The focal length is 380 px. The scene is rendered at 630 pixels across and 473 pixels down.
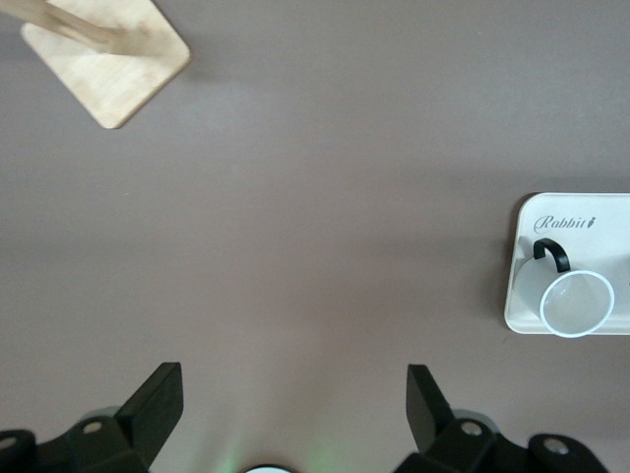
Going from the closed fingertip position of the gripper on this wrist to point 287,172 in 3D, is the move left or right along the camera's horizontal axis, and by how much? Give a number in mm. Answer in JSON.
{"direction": "left", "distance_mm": 33}

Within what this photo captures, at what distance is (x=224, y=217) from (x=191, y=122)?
0.456 feet

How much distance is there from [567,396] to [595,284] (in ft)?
0.790

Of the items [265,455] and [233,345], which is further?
[265,455]

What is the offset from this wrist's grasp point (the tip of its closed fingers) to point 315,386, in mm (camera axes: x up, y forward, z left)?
(-180, 468, -6)

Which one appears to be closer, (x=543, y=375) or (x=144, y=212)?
(x=144, y=212)

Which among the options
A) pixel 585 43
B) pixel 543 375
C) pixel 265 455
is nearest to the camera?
pixel 585 43

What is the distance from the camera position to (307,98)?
0.517 meters

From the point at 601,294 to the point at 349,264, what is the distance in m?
0.340

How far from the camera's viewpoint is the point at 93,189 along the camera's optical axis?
21.78 inches

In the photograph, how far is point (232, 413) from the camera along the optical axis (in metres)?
0.648

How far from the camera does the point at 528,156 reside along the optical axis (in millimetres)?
532

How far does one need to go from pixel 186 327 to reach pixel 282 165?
301 mm

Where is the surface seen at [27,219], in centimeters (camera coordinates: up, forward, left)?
(3.2, 56.6, 43.6)

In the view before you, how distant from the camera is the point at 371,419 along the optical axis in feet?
2.124

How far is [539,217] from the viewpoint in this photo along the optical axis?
1.807 feet

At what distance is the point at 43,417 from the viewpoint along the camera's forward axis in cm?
65.5

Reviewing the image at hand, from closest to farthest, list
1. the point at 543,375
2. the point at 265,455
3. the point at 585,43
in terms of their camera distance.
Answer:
the point at 585,43 < the point at 543,375 < the point at 265,455

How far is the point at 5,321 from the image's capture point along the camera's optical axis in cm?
61.0

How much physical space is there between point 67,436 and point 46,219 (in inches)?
22.81

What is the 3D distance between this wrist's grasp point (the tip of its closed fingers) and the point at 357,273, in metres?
0.422

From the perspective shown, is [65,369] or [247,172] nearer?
[247,172]

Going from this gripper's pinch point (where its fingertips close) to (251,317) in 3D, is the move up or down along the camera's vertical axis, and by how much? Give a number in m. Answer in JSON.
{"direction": "down", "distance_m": 0.059}

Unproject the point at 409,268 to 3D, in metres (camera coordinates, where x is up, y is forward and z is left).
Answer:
(-0.042, 0.577, -0.137)

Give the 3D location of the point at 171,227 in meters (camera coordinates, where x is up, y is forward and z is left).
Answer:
(0.020, 0.566, 0.218)

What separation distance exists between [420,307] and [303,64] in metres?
0.393

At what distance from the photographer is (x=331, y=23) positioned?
0.492 meters
